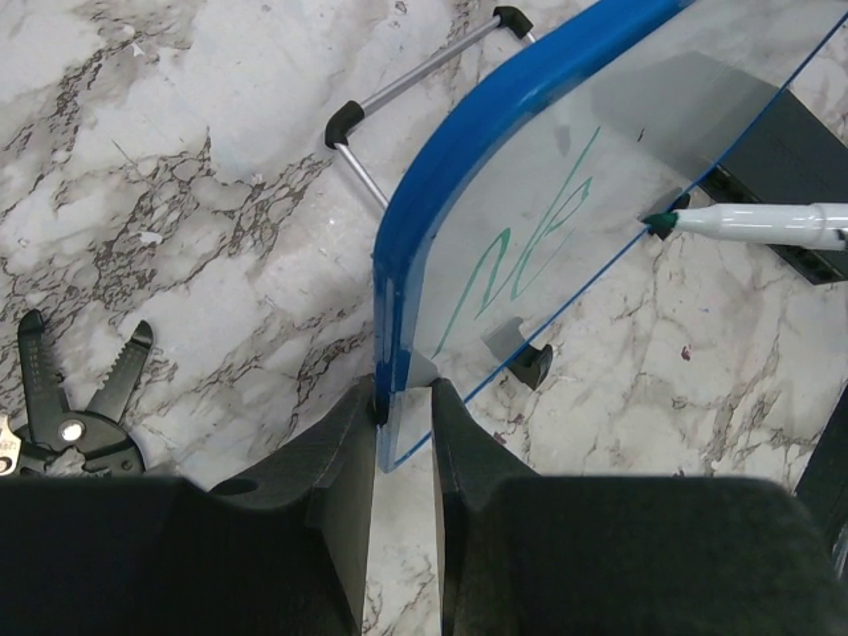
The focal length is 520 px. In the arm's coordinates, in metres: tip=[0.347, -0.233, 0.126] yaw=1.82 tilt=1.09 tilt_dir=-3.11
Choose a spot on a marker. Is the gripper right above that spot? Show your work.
Marker: at (816, 225)
Where the gripper would land: (404, 390)
Offset right in the picture ≈ 0.066 m
Offset up in the picture ≈ 0.033 m
Picture right, in the arm's axes = (cos(yaw), sin(yaw)) = (cos(1.82), sin(1.82)) = (-0.247, 0.969)
Picture up, in the arm's axes = (-sin(yaw), cos(yaw)) = (-0.969, -0.247)
Move = offset right × picture right + offset up × picture up = 0.066 × (-0.247, 0.969) + 0.033 × (-0.969, -0.247) = (-0.048, 0.056) m
Target = tip + move = (0.347, -0.233) + (-0.048, 0.056) = (0.299, -0.177) m
Distance to move = √((-0.048)² + 0.056²) = 0.074 m
Lined up (within 0.02 m)? 0.074 ≥ 0.02, so no
